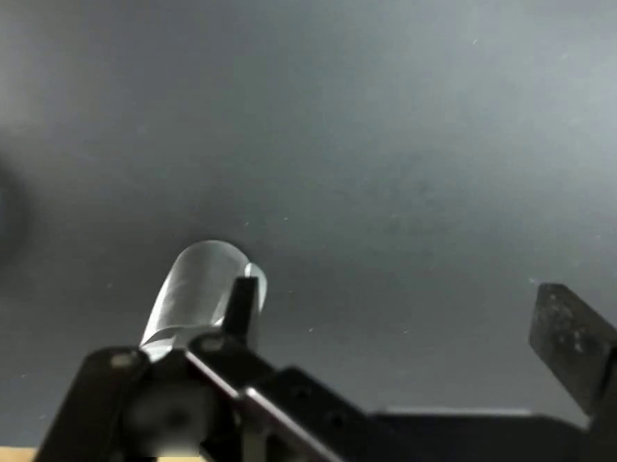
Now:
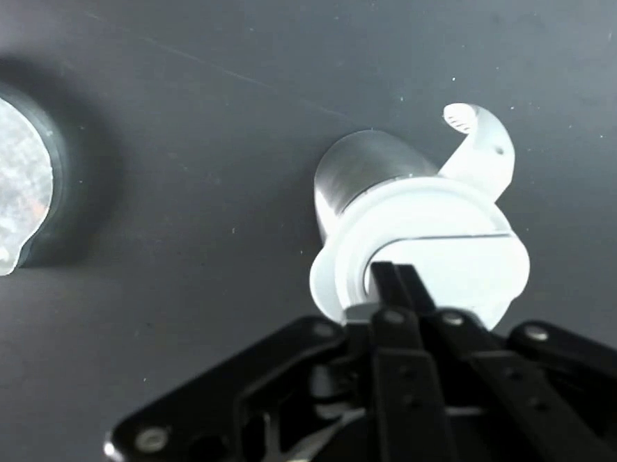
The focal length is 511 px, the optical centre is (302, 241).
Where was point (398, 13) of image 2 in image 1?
[252, 166]
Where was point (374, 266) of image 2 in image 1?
moved
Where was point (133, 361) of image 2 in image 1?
[14, 362]
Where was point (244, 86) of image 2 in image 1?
[133, 189]
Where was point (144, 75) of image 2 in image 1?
[57, 165]
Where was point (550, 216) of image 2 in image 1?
[338, 320]
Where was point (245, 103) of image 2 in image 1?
[131, 200]
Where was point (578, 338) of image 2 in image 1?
on the gripper
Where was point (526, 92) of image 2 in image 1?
[333, 237]
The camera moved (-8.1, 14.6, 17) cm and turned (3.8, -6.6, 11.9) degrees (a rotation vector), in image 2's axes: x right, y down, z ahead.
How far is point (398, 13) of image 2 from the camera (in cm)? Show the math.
Match in image 1: (252, 166)
Lens distortion: small
Corrected for the turn = (252, 166) rotated by (-3.8, 6.6, -11.9) degrees = (300, 206)
Shift in y = 206 - 13 = 193 px
Pixels from centre = 206 - 241 = -35 px
Depth = (focal length * move down - pixels from centre * move ahead) / shift = (511 * 14.6 - (-35) * 17) / 193 = (7460.6 - (-595)) / 193 = 8055.6 / 193 = 41.7 cm
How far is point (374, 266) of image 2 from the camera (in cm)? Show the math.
Match in image 1: it moved, so can't triangulate
Estimated depth ≈ 16.3 cm
